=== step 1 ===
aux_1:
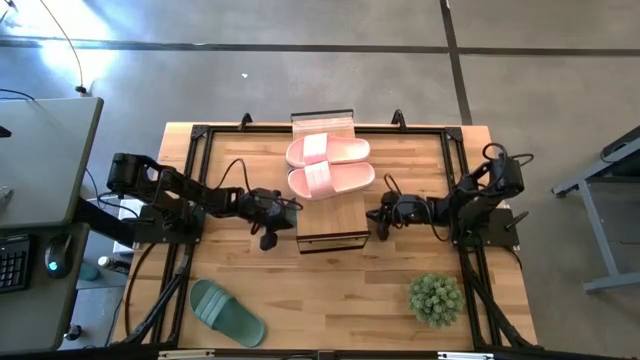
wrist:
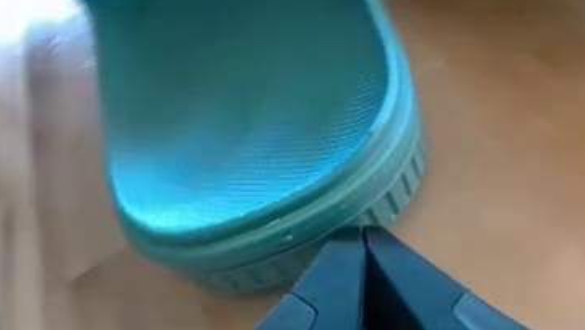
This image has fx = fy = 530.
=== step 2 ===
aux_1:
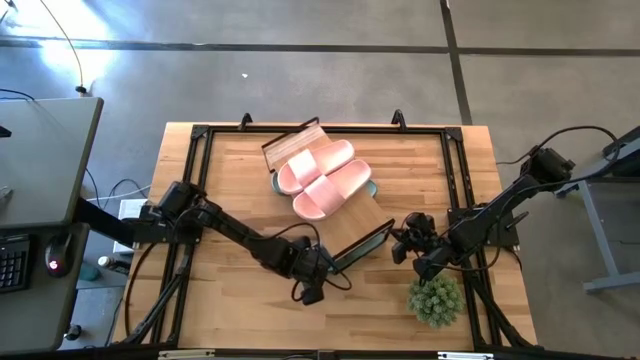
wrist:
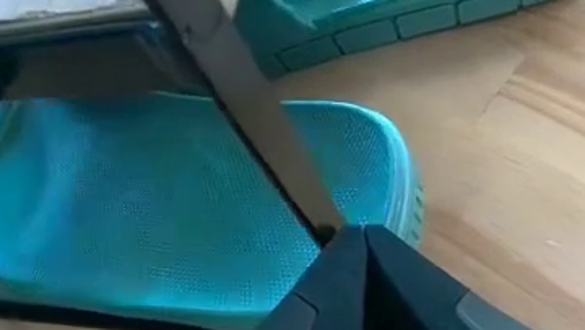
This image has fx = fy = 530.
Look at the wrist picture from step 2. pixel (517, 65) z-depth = 0.21 meters
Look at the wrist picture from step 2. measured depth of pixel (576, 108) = 0.19 meters
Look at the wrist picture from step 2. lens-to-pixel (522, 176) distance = 0.19 meters
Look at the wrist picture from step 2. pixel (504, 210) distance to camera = 0.18 meters
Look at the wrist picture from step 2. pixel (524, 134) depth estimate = 0.19 meters
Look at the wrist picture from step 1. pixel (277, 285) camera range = 0.12 meters
